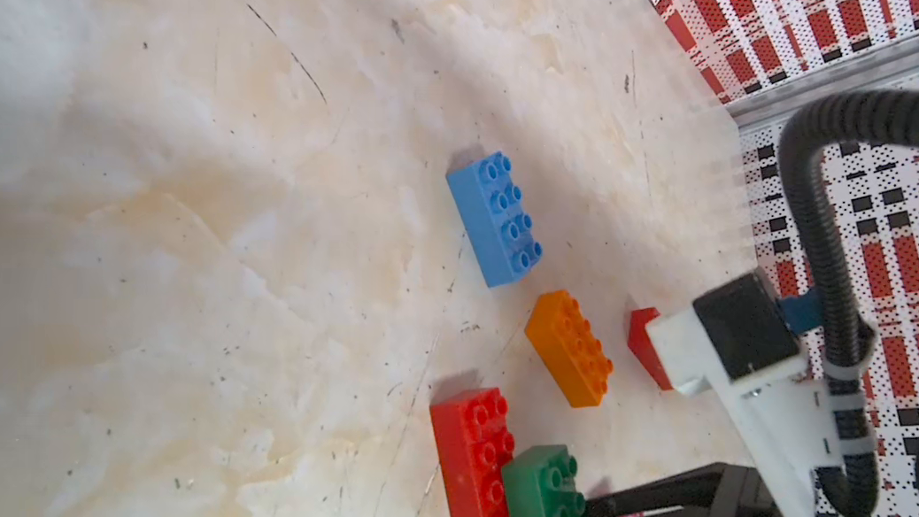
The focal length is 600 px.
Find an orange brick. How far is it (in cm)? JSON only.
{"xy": [562, 338], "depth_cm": 34.7}
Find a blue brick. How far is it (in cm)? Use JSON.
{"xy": [485, 194], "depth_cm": 31.8}
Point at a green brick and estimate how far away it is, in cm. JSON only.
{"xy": [544, 504], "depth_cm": 26.6}
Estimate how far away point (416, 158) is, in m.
0.307
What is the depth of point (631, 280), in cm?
48.0
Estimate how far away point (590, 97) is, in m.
0.490
